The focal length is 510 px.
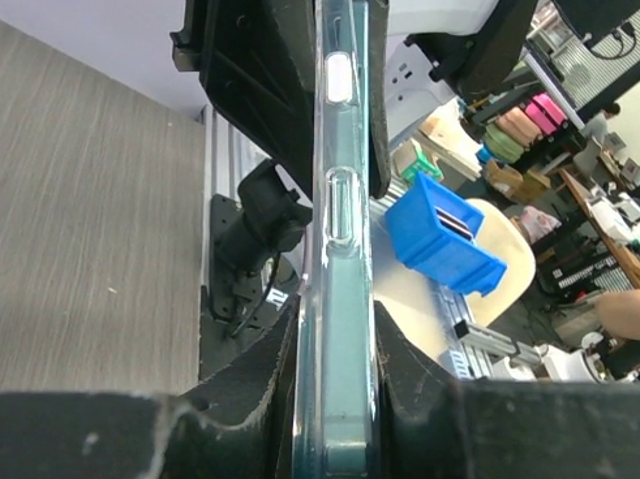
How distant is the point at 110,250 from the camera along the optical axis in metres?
0.538

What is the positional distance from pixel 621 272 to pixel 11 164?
3.982m

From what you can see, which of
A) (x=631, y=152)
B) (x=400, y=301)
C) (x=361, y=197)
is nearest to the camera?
(x=361, y=197)

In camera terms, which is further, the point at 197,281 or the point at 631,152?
the point at 631,152

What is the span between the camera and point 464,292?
1.005m

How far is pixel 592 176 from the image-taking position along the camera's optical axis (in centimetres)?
520.9

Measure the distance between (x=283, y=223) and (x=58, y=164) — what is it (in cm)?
25.1

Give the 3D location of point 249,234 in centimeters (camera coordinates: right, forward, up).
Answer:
(-8.1, 59.8, 0.5)

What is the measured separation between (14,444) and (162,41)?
783mm

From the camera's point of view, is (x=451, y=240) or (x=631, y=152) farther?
(x=631, y=152)

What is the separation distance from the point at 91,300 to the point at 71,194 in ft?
0.425

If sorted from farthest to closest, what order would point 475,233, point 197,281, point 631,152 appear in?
point 631,152 → point 475,233 → point 197,281

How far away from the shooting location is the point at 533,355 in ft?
3.312

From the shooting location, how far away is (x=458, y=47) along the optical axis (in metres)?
0.447

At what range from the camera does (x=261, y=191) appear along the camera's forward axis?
56.7 cm

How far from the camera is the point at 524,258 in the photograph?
1.532 meters

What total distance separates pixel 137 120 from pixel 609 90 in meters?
4.757

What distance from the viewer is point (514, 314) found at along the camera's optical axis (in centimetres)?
347.9

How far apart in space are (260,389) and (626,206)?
3.445 metres

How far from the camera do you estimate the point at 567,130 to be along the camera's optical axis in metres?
4.339

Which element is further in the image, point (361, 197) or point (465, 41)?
point (465, 41)

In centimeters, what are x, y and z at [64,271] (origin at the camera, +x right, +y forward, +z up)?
(-24.0, 49.0, -3.0)

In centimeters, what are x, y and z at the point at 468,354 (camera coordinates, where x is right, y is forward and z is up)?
(26.2, 88.9, -20.3)
